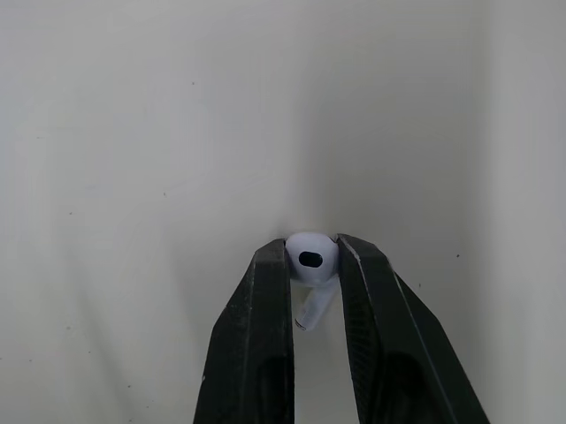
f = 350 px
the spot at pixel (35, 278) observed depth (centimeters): 10.3
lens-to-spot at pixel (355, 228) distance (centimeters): 10.0
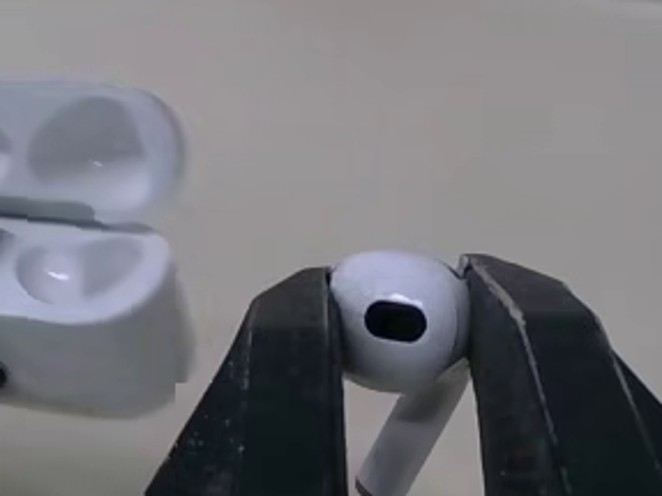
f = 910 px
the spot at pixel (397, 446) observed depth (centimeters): 11.4
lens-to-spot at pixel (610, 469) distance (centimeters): 6.5
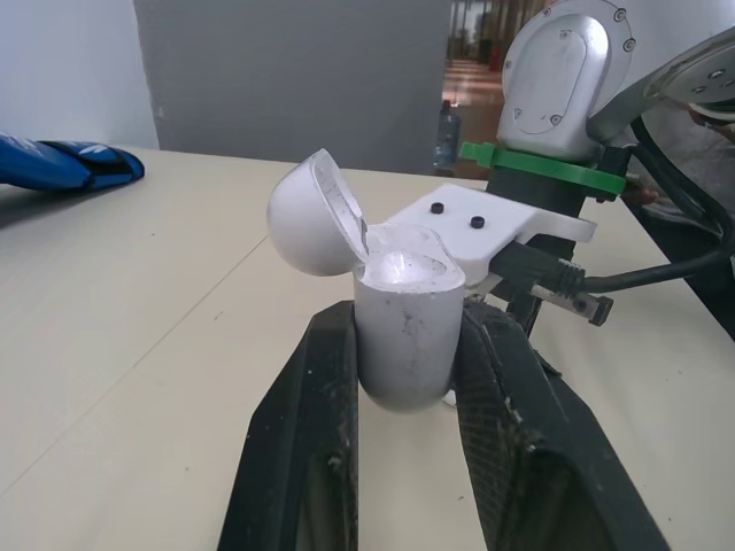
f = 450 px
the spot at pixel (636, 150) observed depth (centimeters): 19.4
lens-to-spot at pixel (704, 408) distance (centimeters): 24.5
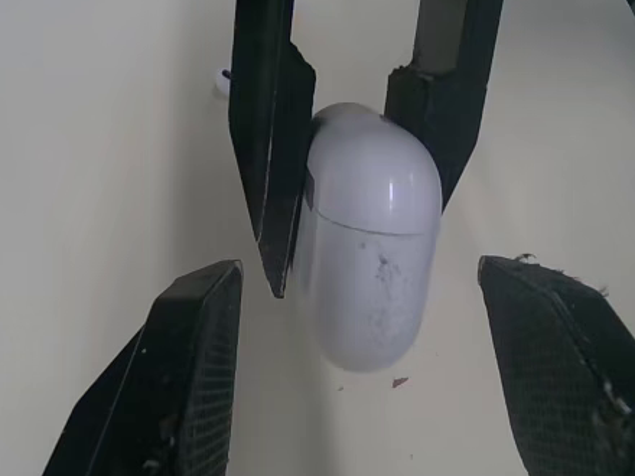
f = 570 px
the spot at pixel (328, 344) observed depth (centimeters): 9.7
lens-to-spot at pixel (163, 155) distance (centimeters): 24.0
